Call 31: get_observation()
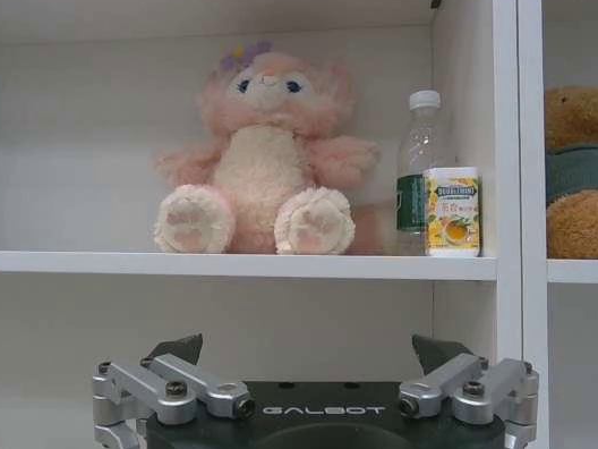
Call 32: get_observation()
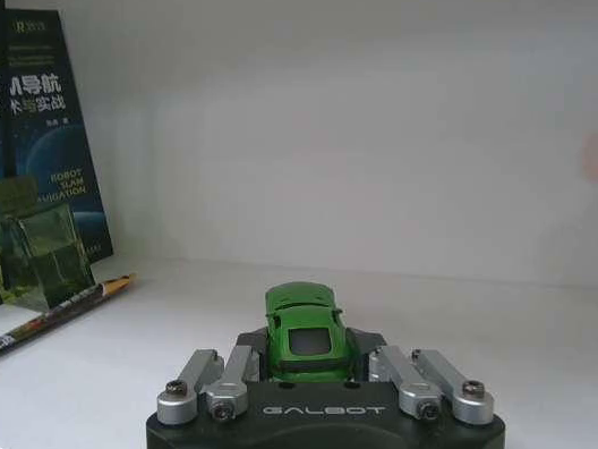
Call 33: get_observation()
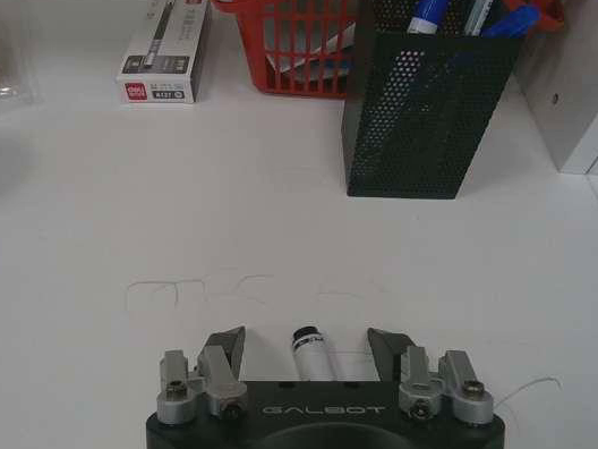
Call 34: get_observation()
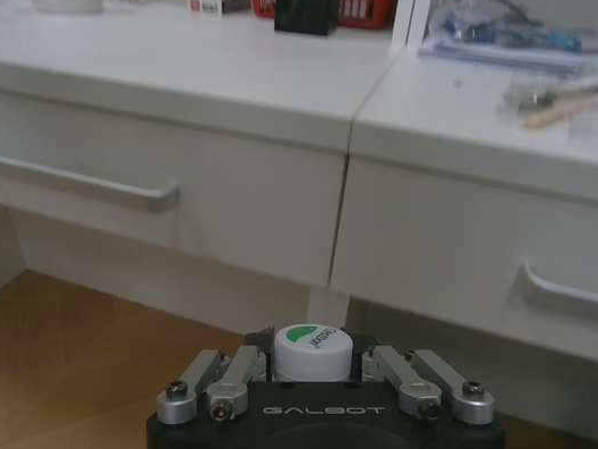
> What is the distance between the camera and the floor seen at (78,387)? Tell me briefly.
It's roughly 93.6 cm from the lens.
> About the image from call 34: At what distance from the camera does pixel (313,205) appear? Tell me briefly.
Looks like 34.6 cm.
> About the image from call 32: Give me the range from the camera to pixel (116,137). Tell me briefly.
44.8 cm or so.
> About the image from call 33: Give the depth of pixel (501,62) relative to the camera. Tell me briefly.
Estimated at 22.1 cm.
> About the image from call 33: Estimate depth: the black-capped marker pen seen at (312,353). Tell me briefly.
The black-capped marker pen seen at (312,353) sits about 20.9 cm away.
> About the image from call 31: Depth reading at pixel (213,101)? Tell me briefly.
About 53.4 cm.
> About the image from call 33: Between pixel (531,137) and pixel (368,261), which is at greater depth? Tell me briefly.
Pixel (531,137) is farther.
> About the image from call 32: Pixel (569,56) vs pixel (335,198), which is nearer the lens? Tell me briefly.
Pixel (569,56) is closest.
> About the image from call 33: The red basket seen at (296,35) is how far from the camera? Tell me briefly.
Looks like 31.5 cm.
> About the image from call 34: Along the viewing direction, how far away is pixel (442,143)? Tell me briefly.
Roughly 29.6 cm from the viewpoint.
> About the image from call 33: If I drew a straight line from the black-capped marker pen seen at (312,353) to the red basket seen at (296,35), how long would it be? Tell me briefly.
They're about 22.0 cm apart.
